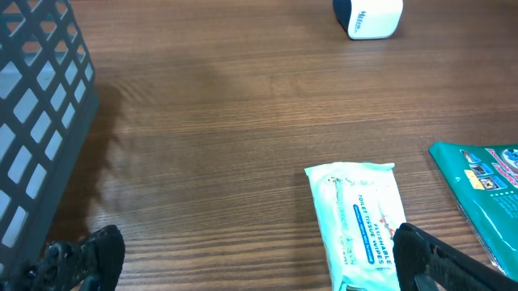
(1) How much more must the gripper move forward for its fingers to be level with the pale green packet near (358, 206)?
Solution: roughly 10.3cm
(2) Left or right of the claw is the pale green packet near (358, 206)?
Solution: right
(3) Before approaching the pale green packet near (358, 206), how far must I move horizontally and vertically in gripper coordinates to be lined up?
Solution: right: 8.3cm and down: 6.9cm
